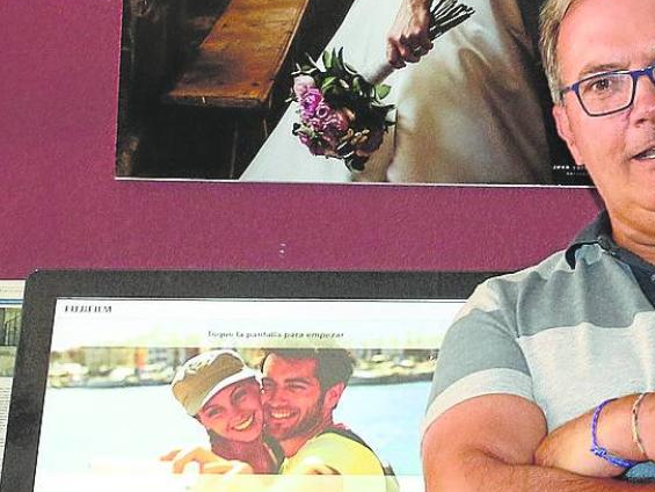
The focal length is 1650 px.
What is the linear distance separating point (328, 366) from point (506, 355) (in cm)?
60

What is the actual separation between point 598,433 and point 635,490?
6cm

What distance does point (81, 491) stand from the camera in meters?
2.14

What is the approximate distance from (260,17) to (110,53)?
9.2 inches

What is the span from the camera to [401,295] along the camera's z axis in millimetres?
2201

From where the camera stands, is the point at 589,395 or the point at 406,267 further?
the point at 406,267

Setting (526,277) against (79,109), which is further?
(79,109)

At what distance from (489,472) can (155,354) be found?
799 millimetres

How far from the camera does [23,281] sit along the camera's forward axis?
2.46 meters

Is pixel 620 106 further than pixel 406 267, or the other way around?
pixel 406 267

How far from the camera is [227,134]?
2.48 meters

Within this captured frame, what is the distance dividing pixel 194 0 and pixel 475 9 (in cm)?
43

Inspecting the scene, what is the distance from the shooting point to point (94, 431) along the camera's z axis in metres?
2.17

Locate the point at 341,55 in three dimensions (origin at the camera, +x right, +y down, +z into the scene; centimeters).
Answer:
(2, -29, 249)

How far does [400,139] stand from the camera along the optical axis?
2.47m

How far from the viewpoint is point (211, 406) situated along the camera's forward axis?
7.14 feet

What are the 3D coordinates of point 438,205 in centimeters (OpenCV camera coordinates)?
(17, -6, 246)

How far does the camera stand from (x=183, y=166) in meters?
2.47

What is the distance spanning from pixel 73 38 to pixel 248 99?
0.29 meters

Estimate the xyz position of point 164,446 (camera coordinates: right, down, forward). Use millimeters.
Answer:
(-213, 261, 2163)

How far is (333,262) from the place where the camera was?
245cm
